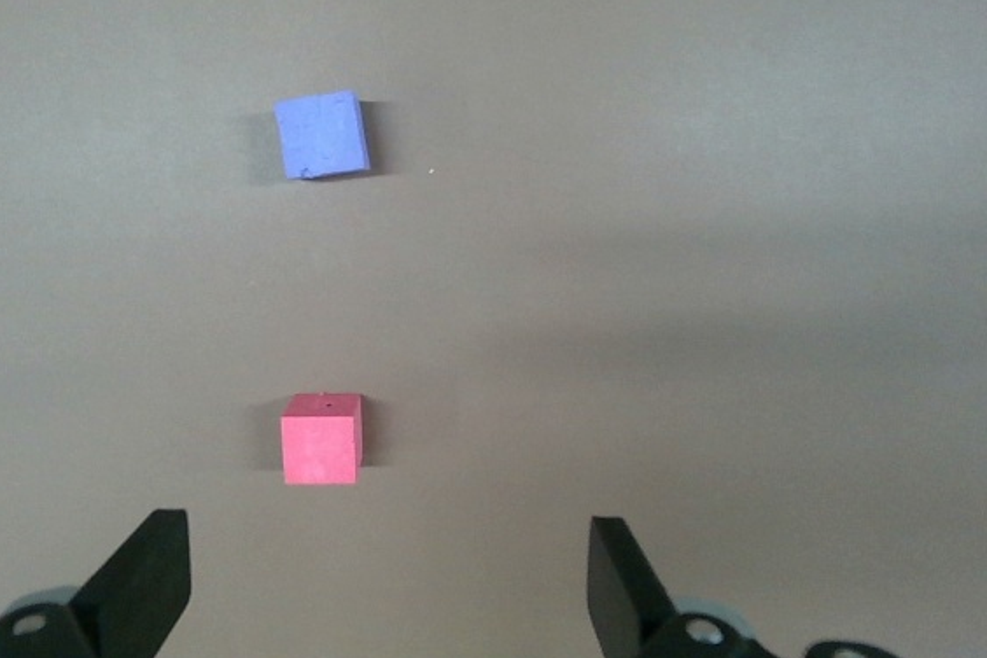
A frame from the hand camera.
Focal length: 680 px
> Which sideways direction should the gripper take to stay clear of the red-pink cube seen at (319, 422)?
right
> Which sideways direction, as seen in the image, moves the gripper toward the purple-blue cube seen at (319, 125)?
left
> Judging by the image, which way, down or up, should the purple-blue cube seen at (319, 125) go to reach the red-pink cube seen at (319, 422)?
down
